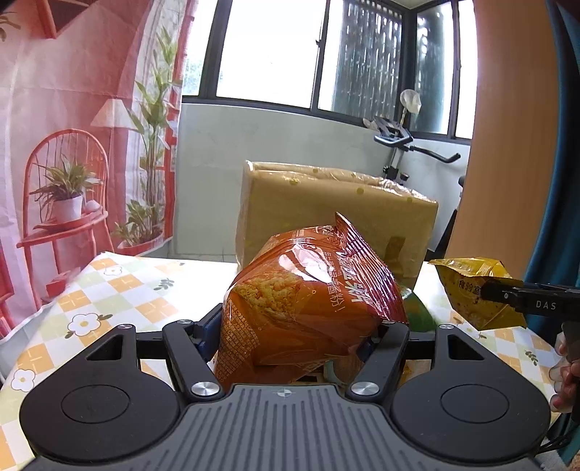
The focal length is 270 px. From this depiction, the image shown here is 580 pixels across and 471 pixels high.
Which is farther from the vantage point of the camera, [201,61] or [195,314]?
[201,61]

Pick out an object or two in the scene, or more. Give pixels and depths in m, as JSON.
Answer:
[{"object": "orange snack bag", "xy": [308, 301], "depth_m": 0.101}, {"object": "printed backdrop", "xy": [73, 127], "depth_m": 0.599}]

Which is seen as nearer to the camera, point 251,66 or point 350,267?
point 350,267

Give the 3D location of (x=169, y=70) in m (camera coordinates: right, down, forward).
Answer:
(-0.540, -0.791, 0.950)

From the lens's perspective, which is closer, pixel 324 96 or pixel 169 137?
pixel 169 137

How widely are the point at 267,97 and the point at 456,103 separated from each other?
119.6 cm

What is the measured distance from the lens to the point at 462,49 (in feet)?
3.52

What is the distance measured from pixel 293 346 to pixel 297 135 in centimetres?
158.4

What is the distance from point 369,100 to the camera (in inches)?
65.81

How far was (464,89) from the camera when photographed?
1153mm

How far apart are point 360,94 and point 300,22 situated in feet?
2.26

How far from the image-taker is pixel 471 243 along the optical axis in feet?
1.85

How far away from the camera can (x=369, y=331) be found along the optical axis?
0.328 ft

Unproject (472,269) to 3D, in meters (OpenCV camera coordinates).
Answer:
(0.187, 0.025, 0.225)

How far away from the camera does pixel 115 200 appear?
0.88 meters

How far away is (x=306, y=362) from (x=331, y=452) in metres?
0.07

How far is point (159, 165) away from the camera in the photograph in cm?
110.8

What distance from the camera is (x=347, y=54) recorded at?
5.013ft
